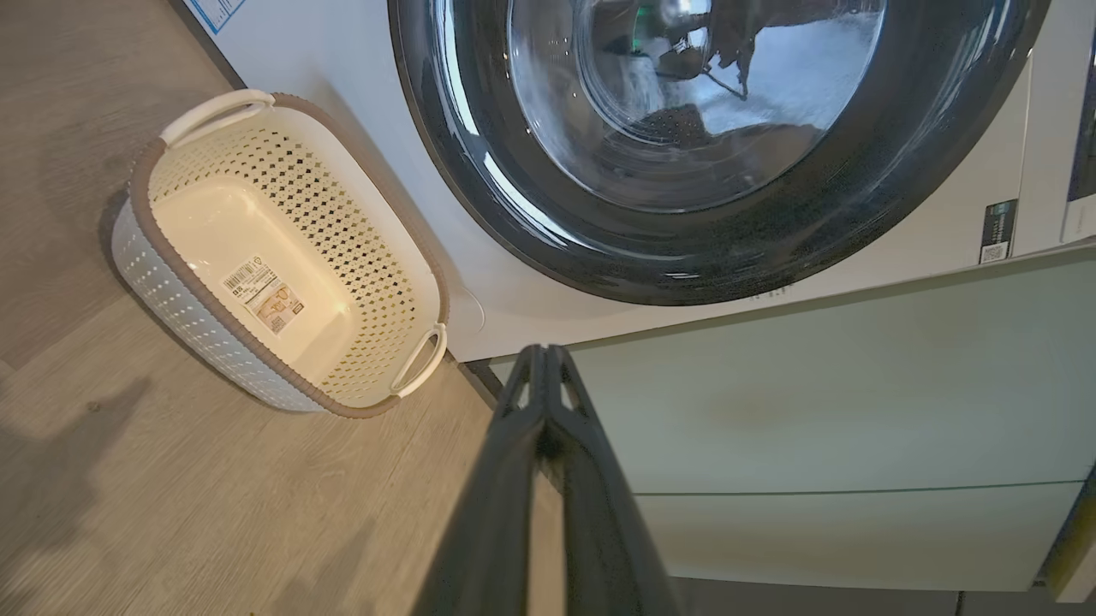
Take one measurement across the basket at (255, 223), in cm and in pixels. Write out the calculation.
Real size: about 29.8 cm
Opposite edges: (163, 131), (419, 387)
Size in pixels = sqrt((419 - 163)^2 + (387 - 131)^2) = 362 px
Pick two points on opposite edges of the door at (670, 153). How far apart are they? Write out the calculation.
Real size: about 45.9 cm
Opposite edges: (427, 153), (968, 153)
Size in pixels = 968 - 427 = 541 px
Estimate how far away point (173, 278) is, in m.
0.311
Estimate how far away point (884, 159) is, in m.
0.332
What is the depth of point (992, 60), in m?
0.272
